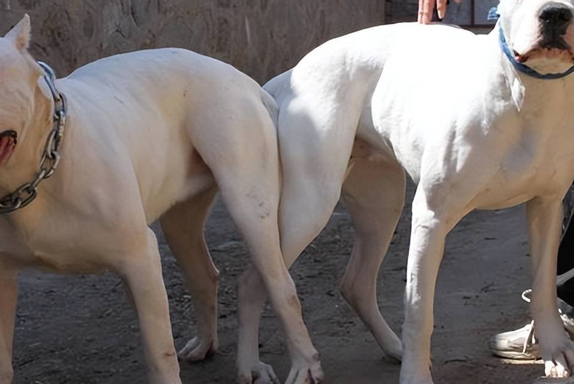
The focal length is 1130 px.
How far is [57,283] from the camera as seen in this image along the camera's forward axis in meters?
6.11

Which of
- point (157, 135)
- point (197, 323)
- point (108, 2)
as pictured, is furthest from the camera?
point (108, 2)

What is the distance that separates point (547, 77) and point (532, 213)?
64 centimetres

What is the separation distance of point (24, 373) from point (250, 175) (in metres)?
1.30

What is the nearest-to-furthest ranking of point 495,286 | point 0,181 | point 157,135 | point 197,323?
point 0,181 → point 157,135 → point 197,323 → point 495,286

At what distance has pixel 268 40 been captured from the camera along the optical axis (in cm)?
1088

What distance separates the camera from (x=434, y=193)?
13.3ft

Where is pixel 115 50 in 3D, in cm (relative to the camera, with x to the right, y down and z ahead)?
(-133, -109, 876)

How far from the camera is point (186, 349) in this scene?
16.1ft

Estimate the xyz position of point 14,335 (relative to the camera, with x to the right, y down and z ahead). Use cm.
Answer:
(-127, 67, 526)

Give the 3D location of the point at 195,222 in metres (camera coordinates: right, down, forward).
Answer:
(-0.39, 0.13, 4.86)

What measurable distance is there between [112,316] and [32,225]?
6.47 ft

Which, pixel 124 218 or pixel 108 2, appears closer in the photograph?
pixel 124 218

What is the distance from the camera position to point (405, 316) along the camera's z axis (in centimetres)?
418

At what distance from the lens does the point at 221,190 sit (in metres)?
4.40

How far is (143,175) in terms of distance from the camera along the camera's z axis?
161 inches

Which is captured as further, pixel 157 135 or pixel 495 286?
pixel 495 286

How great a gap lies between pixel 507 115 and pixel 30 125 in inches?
63.6

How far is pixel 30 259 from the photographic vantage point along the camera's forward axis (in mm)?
3799

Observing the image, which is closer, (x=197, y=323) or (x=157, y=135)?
(x=157, y=135)

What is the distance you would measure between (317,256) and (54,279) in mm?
1590

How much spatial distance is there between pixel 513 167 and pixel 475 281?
7.44ft

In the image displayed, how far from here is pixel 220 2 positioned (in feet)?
33.1
